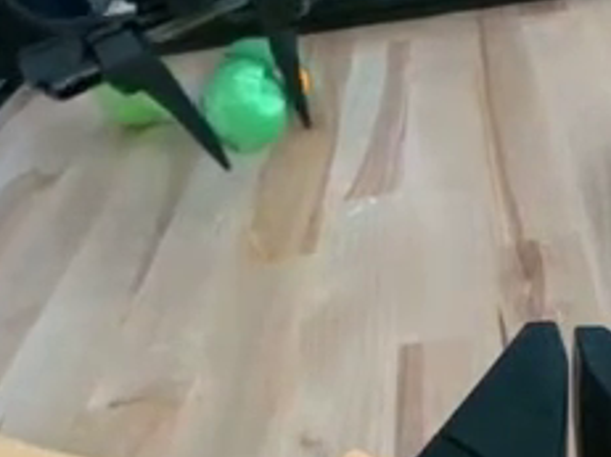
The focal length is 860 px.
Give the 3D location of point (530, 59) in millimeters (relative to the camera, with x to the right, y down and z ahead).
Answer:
(160, -121, 599)

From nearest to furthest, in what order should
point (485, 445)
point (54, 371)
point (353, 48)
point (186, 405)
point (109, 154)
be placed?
point (485, 445) → point (186, 405) → point (54, 371) → point (109, 154) → point (353, 48)

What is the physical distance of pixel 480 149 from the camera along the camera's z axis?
501 mm

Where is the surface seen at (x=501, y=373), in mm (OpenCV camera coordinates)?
(20, 15, 87)

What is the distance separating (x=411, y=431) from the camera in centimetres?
32.3

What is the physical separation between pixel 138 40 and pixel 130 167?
0.133 m

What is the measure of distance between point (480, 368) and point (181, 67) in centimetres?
45.8

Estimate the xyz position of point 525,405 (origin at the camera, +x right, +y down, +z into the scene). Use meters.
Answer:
(0.020, 0.017, 0.078)

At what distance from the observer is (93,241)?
512mm

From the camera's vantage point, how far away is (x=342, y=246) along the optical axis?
0.444 m

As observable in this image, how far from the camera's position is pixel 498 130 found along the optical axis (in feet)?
1.692

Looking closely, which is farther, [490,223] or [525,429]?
[490,223]

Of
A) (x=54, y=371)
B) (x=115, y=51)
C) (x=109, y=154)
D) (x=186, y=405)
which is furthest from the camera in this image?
(x=109, y=154)

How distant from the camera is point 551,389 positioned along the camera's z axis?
82 mm

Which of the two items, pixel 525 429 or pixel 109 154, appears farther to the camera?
pixel 109 154

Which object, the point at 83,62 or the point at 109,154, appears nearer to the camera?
the point at 83,62

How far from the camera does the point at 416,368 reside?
0.353 meters

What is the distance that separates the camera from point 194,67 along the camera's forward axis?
72.2cm

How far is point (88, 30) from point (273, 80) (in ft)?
0.310

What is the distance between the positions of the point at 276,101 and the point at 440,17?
289mm

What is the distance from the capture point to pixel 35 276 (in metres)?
0.491

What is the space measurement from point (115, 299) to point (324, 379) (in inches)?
5.41

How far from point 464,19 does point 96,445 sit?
1.549 feet
